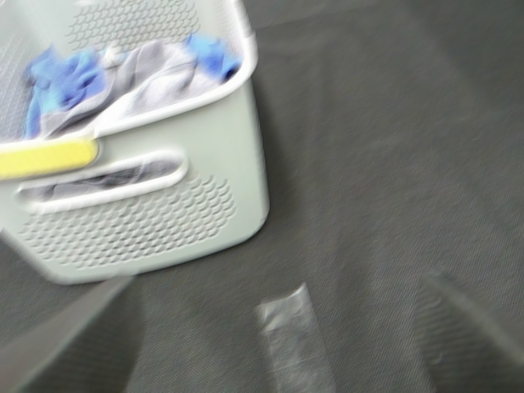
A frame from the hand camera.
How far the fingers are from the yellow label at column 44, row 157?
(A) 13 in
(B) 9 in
(B)
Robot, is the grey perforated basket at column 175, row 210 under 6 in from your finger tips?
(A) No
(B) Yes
(A)
